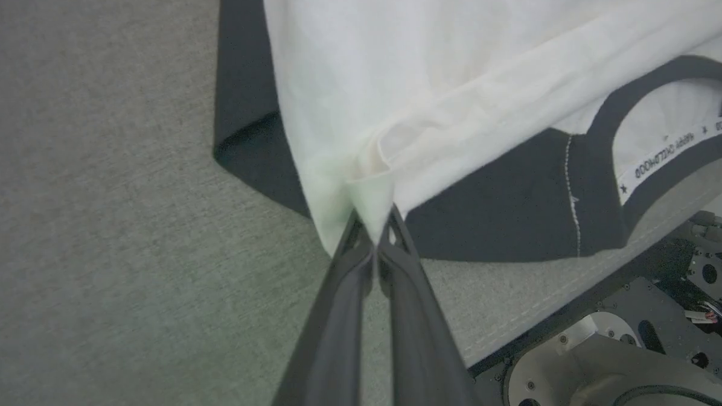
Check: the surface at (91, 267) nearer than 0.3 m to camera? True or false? true
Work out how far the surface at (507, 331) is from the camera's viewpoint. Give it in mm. 151
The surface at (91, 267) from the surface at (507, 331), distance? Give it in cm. 19.0
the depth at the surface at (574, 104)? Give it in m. 0.140
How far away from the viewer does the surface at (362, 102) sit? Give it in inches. 5.0
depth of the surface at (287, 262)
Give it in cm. 12.7
